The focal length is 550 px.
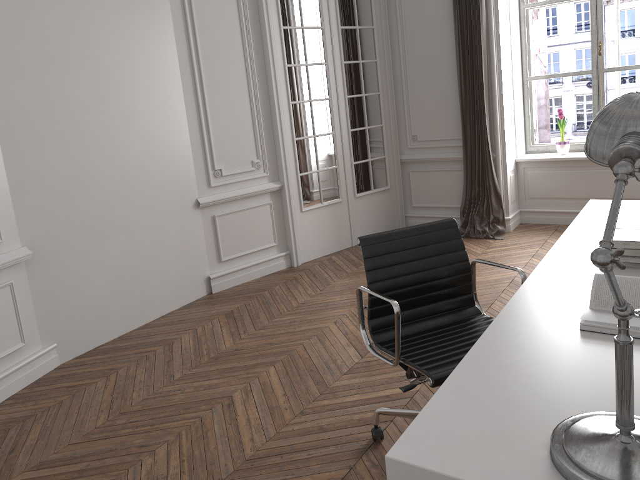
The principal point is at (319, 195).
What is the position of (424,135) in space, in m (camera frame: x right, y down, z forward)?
(1.11, -0.64, 5.88)

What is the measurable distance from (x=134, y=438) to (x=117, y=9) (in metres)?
2.84

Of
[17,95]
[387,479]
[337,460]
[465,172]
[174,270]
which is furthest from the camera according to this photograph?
[465,172]

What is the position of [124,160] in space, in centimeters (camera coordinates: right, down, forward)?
(-141, -25, 397)

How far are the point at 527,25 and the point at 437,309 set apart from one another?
14.7 ft

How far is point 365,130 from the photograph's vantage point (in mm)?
5669

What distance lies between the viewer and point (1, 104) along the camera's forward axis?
3.27 m

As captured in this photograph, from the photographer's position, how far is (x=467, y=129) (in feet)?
18.0

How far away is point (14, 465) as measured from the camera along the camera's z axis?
100 inches

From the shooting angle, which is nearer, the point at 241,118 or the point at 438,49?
the point at 241,118

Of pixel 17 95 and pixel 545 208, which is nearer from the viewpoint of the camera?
pixel 17 95

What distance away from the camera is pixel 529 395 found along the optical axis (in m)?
1.32

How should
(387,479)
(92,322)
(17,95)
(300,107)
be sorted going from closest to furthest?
(387,479) → (17,95) → (92,322) → (300,107)

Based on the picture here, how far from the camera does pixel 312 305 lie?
4.14 metres

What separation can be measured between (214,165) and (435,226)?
8.68 feet

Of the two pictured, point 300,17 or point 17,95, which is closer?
point 17,95

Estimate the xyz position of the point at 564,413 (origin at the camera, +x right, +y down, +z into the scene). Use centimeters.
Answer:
(55, 49, 124)

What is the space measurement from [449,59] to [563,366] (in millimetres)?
4556

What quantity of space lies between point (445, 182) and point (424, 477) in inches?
193

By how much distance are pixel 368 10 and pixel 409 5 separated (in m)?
0.44

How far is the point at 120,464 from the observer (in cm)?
247

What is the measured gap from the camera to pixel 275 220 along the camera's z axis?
507cm

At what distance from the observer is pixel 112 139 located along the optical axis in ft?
12.7
